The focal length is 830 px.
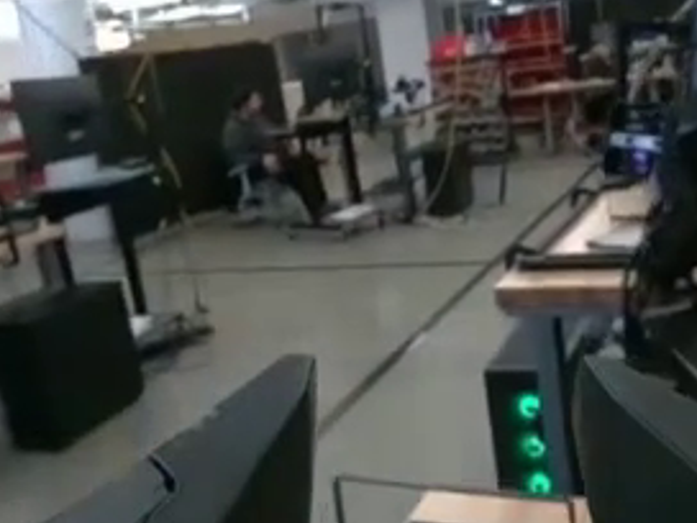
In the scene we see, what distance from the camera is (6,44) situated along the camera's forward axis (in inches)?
225.77

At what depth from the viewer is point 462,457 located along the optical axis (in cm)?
293.0

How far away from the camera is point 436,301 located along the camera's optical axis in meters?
4.736

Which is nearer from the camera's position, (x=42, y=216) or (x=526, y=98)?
(x=42, y=216)

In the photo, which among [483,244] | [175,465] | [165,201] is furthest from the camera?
[483,244]

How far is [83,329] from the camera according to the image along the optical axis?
12.918 ft

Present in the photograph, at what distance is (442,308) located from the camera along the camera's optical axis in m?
4.573

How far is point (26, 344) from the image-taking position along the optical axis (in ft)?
12.201

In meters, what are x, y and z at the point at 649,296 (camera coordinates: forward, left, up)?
(0.833, -0.307, -0.035)

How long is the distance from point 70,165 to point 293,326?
1576 mm

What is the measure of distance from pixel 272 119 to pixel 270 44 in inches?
20.22

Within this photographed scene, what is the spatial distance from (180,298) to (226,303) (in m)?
0.337

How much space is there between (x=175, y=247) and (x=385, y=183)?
1619mm

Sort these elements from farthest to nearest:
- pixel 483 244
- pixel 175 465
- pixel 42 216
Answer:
pixel 483 244 → pixel 42 216 → pixel 175 465

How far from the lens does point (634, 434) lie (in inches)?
3.29

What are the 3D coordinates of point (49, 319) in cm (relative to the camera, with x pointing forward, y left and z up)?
(379.1, 133.8, -25.9)

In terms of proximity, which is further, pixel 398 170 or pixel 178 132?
pixel 398 170

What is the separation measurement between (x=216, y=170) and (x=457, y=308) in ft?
7.161

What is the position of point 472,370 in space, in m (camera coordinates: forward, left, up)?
(3.684, -0.556, -0.485)

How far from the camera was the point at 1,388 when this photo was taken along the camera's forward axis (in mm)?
3842

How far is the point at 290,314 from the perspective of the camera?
193.59 inches

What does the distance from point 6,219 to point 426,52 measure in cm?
336.0

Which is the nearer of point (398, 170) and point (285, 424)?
point (285, 424)
